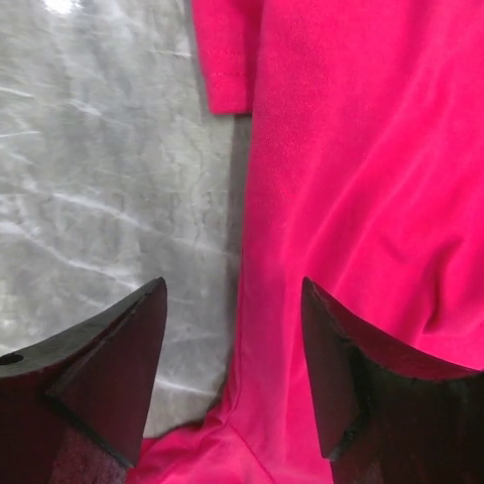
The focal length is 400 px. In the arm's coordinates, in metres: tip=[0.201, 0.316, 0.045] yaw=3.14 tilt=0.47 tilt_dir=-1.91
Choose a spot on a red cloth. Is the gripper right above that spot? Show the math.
Red cloth: at (404, 176)
Spot straight below the gripper: (222, 250)
Offset right in the image ~ 0.077 m
Offset up in the image ~ 0.033 m
Image right, in the arm's axes = (cos(yaw), sin(yaw)) = (cos(3.14), sin(3.14)) = (-1.000, 0.002)
Image up, in the arm's axes = (-sin(yaw), cos(yaw)) = (-0.002, -1.000)
Move = offset right * image right + offset up * image up = 0.077 * (-1.000, 0.002) + 0.033 * (-0.002, -1.000) = (-0.077, -0.033) m
Target = tip + move = (0.201, 0.316) + (-0.077, -0.033) = (0.124, 0.283) m
Distance to move = sqrt((-0.077)**2 + (-0.033)**2) = 0.084 m
Lined up (within 0.02 m)? 0.084 >= 0.02, so no
